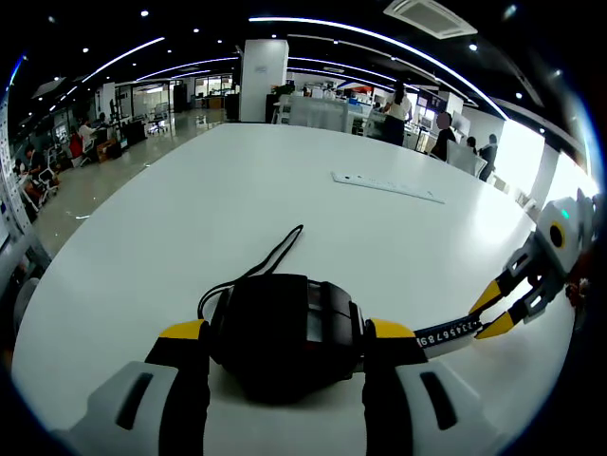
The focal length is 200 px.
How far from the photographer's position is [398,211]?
0.32m

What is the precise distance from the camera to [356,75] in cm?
481.9

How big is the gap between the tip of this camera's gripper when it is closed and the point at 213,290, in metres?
0.09

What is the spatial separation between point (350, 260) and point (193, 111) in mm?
6585

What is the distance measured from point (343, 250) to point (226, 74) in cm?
671.4

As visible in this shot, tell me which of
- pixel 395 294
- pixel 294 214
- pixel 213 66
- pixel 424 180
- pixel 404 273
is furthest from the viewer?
pixel 213 66

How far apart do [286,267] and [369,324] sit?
116 mm

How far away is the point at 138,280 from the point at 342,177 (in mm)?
390

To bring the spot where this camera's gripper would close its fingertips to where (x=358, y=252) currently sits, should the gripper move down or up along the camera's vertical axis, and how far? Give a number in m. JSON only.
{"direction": "up", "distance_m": 0.033}

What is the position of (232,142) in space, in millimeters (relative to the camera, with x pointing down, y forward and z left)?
(-269, 549, 187)

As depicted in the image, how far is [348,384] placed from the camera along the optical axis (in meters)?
0.11

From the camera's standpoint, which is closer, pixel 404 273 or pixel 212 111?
pixel 404 273

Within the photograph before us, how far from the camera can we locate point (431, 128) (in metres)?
2.66

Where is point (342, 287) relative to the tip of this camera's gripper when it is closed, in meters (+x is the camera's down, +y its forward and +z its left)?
(-0.003, 0.072, -0.044)

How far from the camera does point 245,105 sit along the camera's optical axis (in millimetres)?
4477

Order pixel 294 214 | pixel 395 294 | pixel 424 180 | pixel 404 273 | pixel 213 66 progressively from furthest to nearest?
1. pixel 213 66
2. pixel 424 180
3. pixel 294 214
4. pixel 404 273
5. pixel 395 294

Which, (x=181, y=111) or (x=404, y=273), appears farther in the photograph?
(x=181, y=111)

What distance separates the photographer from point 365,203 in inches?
12.66

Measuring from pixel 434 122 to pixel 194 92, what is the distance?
21.270ft

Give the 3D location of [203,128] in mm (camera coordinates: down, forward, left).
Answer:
(-2321, 3823, 2071)

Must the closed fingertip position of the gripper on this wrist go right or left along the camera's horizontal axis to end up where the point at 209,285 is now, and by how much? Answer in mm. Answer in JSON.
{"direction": "left", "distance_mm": 83}

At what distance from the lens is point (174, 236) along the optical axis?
0.708ft

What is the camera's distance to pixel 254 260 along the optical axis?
0.665ft

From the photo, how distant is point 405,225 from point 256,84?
218.60 inches

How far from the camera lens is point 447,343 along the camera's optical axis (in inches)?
4.98

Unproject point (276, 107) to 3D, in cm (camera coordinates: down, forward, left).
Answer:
(-193.9, 274.6, 28.0)
